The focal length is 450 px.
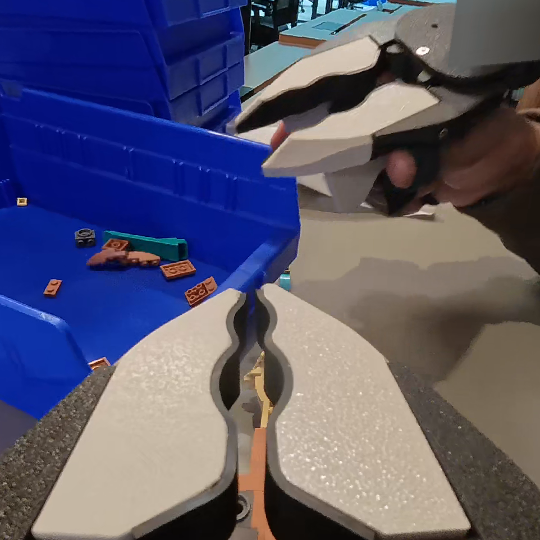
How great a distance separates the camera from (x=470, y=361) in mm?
308

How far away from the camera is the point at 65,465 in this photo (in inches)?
2.72

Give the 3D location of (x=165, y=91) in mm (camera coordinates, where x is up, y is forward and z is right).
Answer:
(141, 386, -85)

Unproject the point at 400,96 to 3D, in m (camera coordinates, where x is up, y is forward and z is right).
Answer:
(0.086, 0.247, 0.067)

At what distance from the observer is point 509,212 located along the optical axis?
0.332 meters

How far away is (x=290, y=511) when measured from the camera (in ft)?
0.217

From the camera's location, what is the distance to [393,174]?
259mm

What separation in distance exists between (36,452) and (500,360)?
0.315m

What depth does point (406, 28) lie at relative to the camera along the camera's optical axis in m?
0.275

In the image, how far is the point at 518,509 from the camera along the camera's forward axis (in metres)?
0.064

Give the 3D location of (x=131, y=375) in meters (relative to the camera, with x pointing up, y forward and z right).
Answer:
(-0.022, 0.090, -0.028)

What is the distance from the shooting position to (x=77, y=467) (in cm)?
6.9

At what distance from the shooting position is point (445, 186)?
0.306 metres
